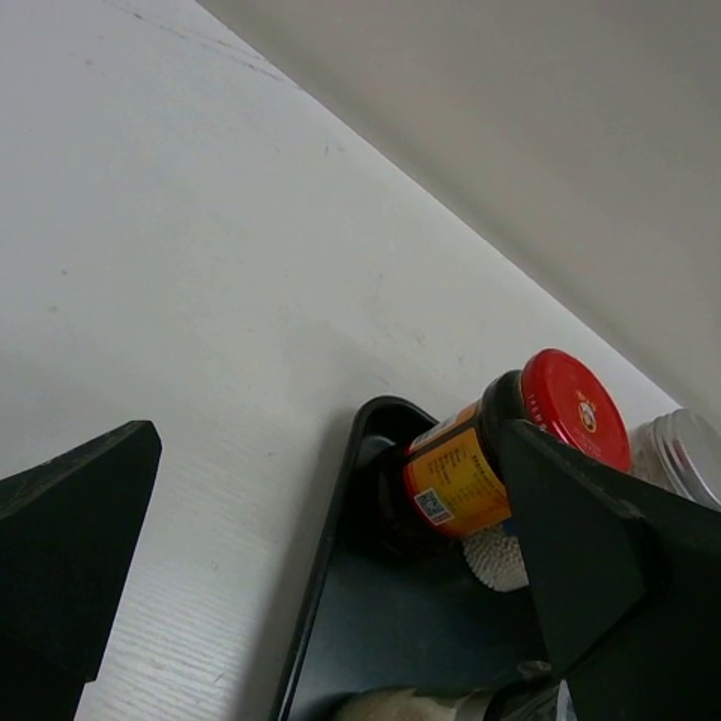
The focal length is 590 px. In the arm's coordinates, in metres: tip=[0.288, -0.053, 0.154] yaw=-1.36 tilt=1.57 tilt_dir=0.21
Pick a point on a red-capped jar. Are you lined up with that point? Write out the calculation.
Red-capped jar: pixel (440, 491)
Where the gripper would land if lowered straight down: (122, 587)
Gap right in the picture ≈ 0.122 m
Gap up in the picture ≈ 0.053 m
Picture right, in the arm's axes = (cos(yaw), sin(yaw)) = (cos(-1.36), sin(-1.36)) = (0.209, -0.978)
Picture up, in the arm's axes = (-sin(yaw), cos(yaw)) = (0.978, 0.209)
Move = gap right × picture right + gap up × picture up = 0.122 × (0.209, -0.978) + 0.053 × (0.978, 0.209) = (0.077, -0.108) m
Target = tip + move = (0.288, -0.053) + (0.077, -0.108) = (0.365, -0.161) m
Distance to move = √(0.077² + (-0.108)²) = 0.133 m
Lined up (within 0.02 m)? 0.133 ≥ 0.02, so no
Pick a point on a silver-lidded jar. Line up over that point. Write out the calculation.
Silver-lidded jar: pixel (681, 454)
Where the gripper would land if lowered straight down: (122, 587)
Gap right in the picture ≈ 0.194 m
Gap up in the picture ≈ 0.058 m
Picture right, in the arm's axes = (cos(yaw), sin(yaw)) = (cos(-1.36), sin(-1.36)) = (0.209, -0.978)
Picture up, in the arm's axes = (-sin(yaw), cos(yaw)) = (0.978, 0.209)
Move = gap right × picture right + gap up × picture up = 0.194 × (0.209, -0.978) + 0.058 × (0.978, 0.209) = (0.097, -0.178) m
Target = tip + move = (0.288, -0.053) + (0.097, -0.178) = (0.385, -0.231) m
Distance to move = √(0.097² + (-0.178)²) = 0.203 m
Lined up to begin with (within 0.02 m)? 0.203 ≥ 0.02, so no
